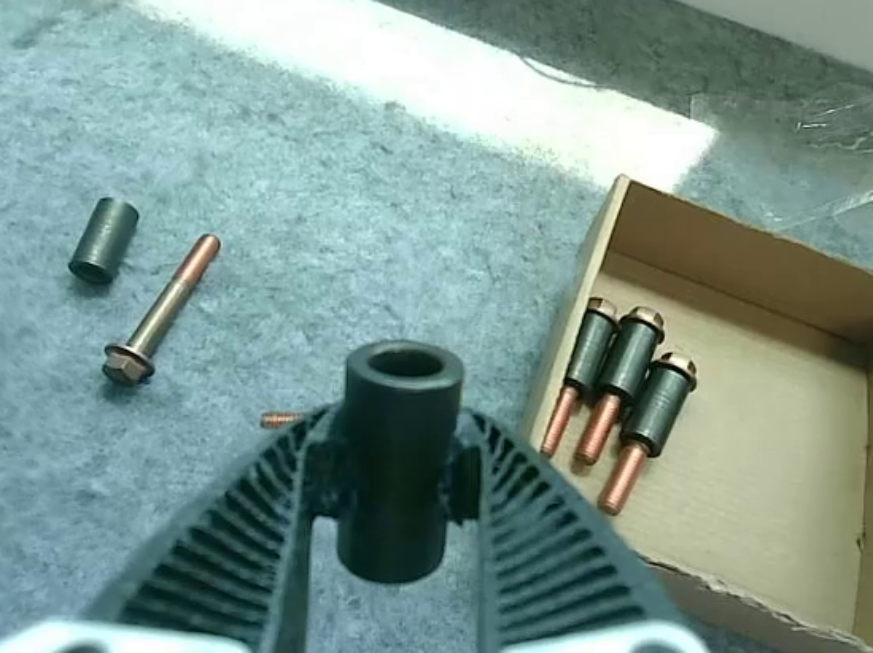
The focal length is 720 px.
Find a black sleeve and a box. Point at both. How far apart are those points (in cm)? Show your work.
Black sleeve: pixel (404, 496), depth ≈ 11.5 cm
Box: pixel (776, 439), depth ≈ 31.3 cm
Offset across the image ≈ 15.6 cm
Depth offset = 31.3 - 11.5 = 19.8 cm
Distance = √(offset across the image² + depth offset²) = √(15.6² + 19.8²) = 25.2 cm
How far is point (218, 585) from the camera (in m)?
0.084
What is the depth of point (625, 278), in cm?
34.5
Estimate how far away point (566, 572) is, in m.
0.086
